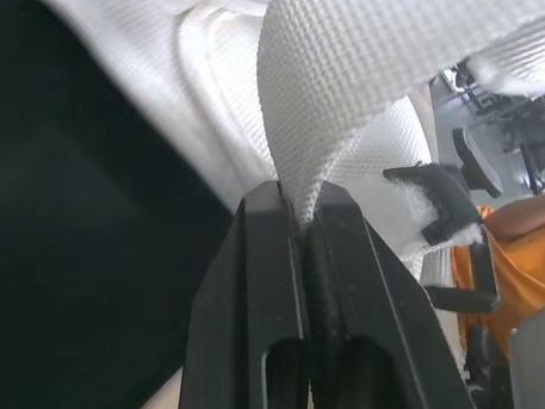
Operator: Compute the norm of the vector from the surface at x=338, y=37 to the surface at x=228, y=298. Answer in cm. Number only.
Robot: 4
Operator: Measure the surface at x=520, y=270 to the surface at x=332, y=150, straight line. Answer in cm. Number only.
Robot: 107
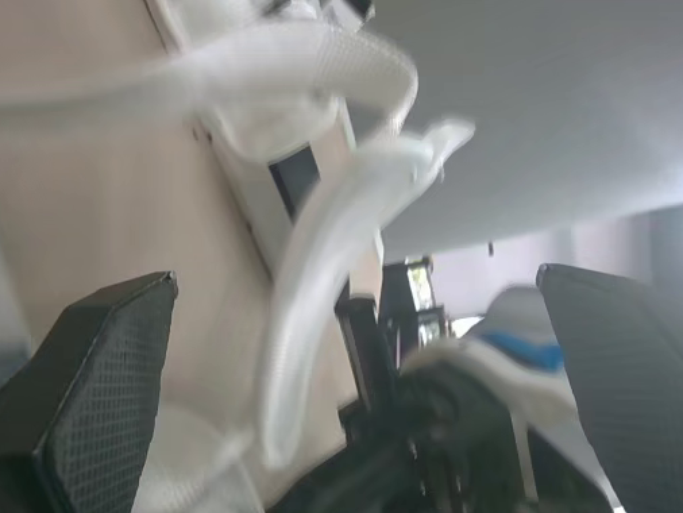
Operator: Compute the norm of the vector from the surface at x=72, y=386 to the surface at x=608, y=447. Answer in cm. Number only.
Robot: 8
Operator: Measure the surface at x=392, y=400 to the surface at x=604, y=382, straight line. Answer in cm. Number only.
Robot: 10
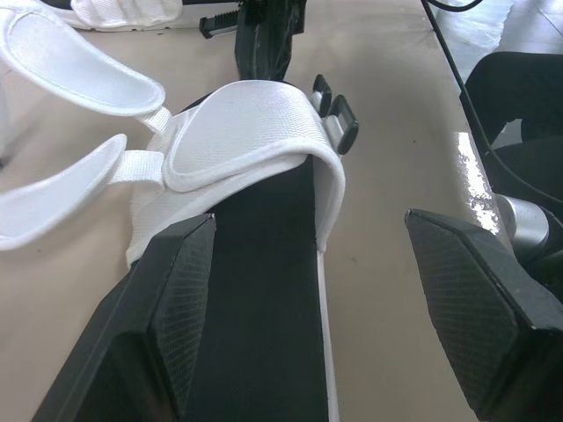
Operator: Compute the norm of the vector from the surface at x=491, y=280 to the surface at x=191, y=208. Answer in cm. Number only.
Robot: 11
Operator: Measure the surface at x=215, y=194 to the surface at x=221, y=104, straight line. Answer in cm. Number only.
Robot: 7
